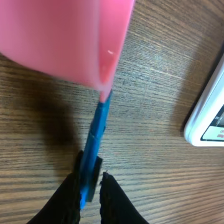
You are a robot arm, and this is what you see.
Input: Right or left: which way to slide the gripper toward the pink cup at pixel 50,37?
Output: Left
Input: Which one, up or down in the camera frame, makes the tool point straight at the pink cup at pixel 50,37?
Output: Up
